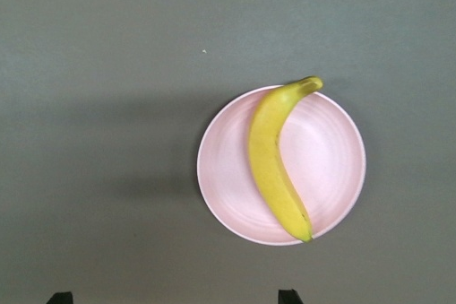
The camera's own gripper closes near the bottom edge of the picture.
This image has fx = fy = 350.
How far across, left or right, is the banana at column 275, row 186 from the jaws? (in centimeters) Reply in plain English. Taken left-right from the claw, the banana at column 275, row 186 is located 10.3 cm to the right.
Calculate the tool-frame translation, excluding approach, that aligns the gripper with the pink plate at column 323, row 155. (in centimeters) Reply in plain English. The sideways and vertical offset from the gripper's axis to the pink plate at column 323, row 155 is 16.3 cm to the right and 4.7 cm up.
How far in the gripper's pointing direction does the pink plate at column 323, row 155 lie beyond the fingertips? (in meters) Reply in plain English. The axial distance from the jaws to the pink plate at column 323, row 155 is 0.258 m.
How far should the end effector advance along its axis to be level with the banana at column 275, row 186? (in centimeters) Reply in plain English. The forward distance from the fingertips along the tool axis to the banana at column 275, row 186 is 24.9 cm.
